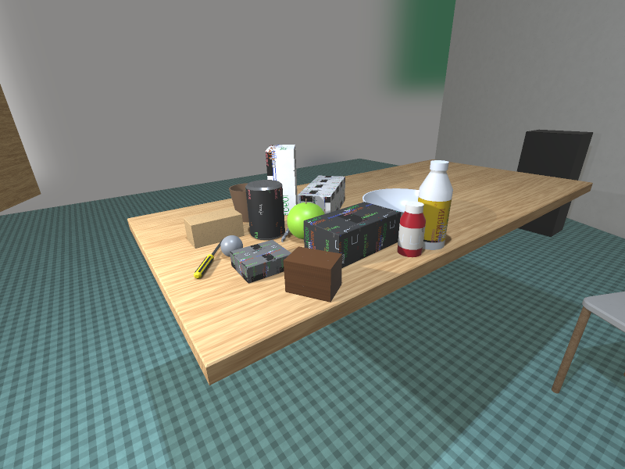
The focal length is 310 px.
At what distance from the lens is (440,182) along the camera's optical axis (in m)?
0.543

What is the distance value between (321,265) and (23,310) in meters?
2.399

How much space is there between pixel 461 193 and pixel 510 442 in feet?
3.122

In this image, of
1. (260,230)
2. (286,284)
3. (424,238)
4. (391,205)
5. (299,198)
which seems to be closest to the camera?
(286,284)

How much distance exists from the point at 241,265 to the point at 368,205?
0.943ft

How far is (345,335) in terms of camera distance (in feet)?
5.513

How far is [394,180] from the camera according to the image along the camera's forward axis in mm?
1096

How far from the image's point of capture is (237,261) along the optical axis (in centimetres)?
51.0

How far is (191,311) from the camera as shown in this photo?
427 millimetres

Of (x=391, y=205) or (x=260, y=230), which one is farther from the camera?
(x=391, y=205)

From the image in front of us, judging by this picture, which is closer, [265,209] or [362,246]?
[362,246]

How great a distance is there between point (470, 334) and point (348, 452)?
93.7cm

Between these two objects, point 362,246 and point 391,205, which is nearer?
point 362,246

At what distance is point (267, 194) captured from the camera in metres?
0.602

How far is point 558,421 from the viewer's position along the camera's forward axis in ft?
3.980

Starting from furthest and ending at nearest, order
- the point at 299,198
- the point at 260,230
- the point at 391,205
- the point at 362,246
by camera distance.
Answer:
the point at 391,205 > the point at 299,198 > the point at 260,230 > the point at 362,246

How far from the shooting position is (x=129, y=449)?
1.150 meters

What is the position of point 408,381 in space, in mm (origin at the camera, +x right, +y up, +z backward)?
(428, -659, -1398)

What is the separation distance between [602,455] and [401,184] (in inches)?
46.74

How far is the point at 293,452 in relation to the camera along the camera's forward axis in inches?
44.30

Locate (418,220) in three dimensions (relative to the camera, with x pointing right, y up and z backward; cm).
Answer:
(18.1, 2.3, -53.5)

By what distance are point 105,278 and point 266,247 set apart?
2274 mm

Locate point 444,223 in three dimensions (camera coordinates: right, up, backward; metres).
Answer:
(0.241, 0.021, -0.568)
